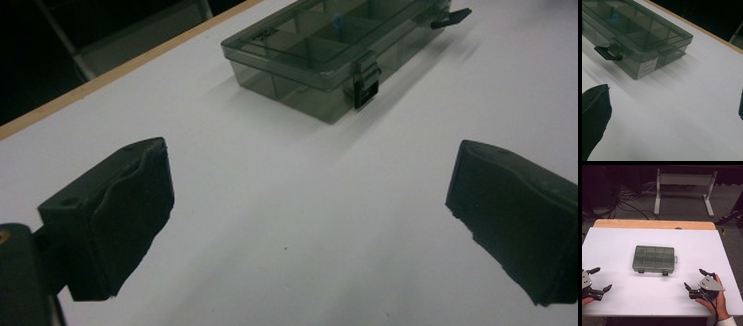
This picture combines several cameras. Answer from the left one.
the box at (334, 51) z-depth:
23.8 cm
depth to pixel (481, 69):
25.6 cm
pixel (362, 140) z-depth:
21.9 cm
lens-to-pixel (249, 127) distance:
25.8 cm
nearer of pixel (18, 112) and pixel (463, 255):
Pixel (463, 255)
